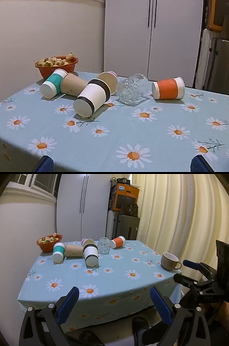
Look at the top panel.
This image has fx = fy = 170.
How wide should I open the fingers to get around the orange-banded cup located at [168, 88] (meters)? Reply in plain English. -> Edge to edge, the orange-banded cup located at [168, 88] spans 0.064 meters.
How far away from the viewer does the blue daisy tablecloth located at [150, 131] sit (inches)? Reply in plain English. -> Relative to the camera, the blue daisy tablecloth located at [150, 131] sits at a depth of 15.0 inches.
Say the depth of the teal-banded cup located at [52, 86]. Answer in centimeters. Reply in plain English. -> The z-distance from the camera to the teal-banded cup located at [52, 86] is 48.6 centimeters.
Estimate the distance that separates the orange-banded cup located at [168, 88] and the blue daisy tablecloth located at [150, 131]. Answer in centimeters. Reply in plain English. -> The 3D distance between the orange-banded cup located at [168, 88] and the blue daisy tablecloth located at [150, 131] comes to 18.1 centimeters.
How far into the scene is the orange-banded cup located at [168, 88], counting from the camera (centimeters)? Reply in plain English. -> From where the picture was taken, the orange-banded cup located at [168, 88] is about 49.9 centimeters away.
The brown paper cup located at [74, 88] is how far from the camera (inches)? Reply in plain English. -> The brown paper cup located at [74, 88] lies at roughly 19.5 inches from the camera.
